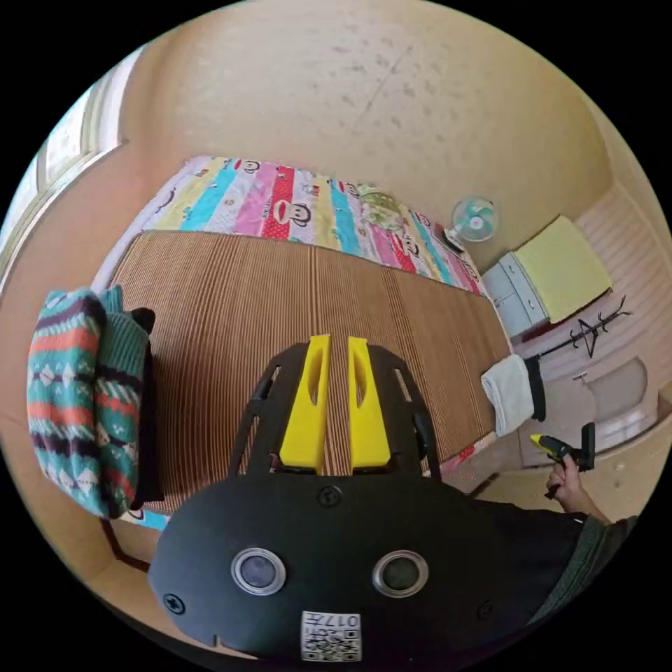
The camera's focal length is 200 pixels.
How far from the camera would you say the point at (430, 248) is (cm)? 102.6cm
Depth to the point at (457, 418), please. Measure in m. 0.588m
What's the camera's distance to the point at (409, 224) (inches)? 41.5in
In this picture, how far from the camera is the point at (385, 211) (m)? 0.934m
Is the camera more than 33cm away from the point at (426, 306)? yes
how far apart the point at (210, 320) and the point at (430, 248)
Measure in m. 1.160m
